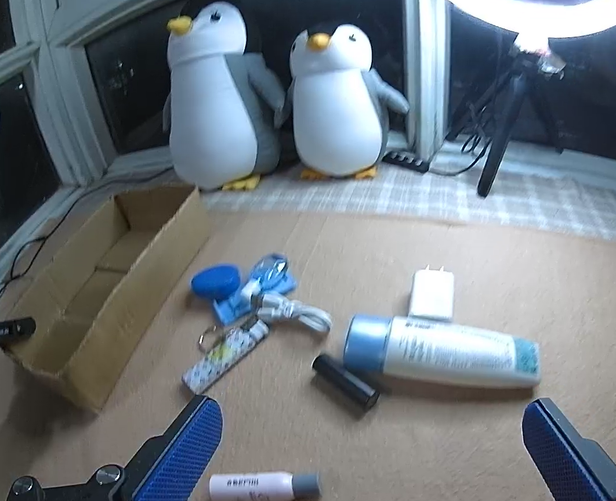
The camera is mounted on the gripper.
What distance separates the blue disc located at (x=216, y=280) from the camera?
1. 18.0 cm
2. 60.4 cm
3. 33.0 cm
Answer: 3. 33.0 cm
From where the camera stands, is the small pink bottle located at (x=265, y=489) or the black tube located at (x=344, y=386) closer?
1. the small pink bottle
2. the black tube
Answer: 1. the small pink bottle
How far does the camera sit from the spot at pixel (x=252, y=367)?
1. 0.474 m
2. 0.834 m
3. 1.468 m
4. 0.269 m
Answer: 4. 0.269 m
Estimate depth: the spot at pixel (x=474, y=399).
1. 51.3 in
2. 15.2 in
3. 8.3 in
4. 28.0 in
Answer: 3. 8.3 in
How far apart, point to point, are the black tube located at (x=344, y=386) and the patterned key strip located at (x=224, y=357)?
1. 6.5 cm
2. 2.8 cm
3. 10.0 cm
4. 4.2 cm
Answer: 3. 10.0 cm
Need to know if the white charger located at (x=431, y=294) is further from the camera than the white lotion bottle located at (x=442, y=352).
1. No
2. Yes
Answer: 2. Yes
